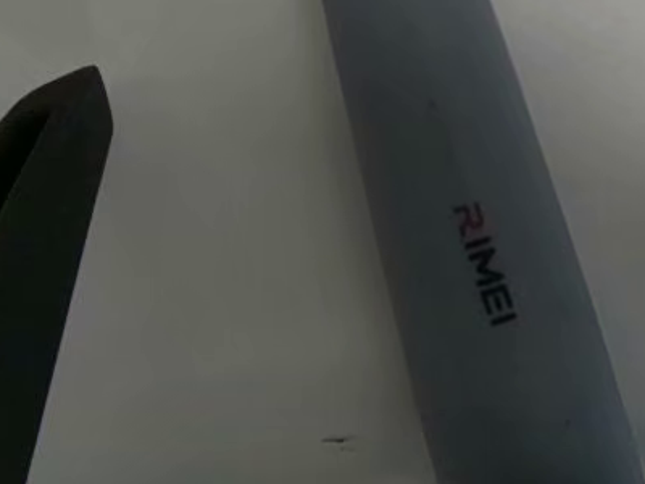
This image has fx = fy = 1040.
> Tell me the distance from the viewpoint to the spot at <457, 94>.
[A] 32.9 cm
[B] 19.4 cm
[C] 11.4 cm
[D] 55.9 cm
C
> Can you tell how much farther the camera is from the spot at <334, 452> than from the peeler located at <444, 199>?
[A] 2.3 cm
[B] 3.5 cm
A
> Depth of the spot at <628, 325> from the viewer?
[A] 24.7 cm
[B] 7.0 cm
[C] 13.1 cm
C
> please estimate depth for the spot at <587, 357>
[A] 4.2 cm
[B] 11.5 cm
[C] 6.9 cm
B
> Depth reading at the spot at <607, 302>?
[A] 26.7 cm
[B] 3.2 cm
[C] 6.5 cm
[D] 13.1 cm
D
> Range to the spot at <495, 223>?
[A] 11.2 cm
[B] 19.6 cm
A
